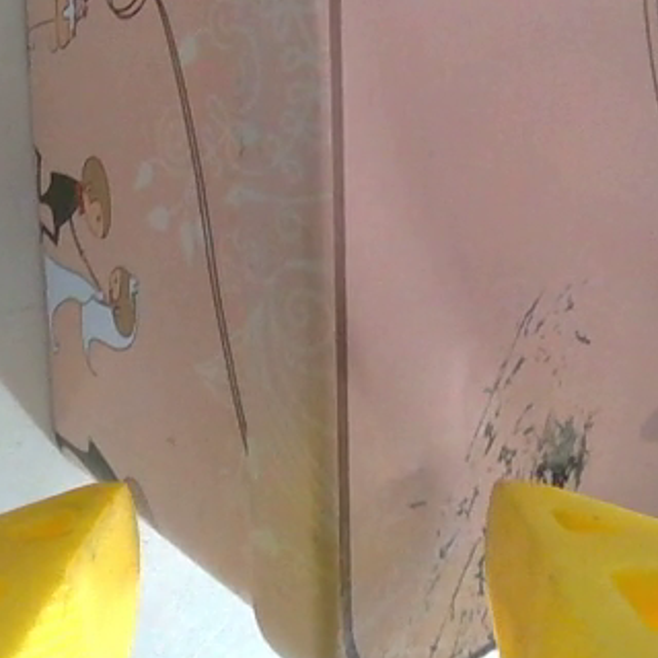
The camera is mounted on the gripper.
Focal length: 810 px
(1) Find the gripper displacement, left-right and up-down in the camera view, that aligns it with the pink box at (434,181).
Solution: I'd say 0.012 m right and 0.039 m up.
(2) What forward distance along the gripper's pointing direction separates the fingertips from the pink box at (434,181)?
Solution: Estimated 0.009 m.
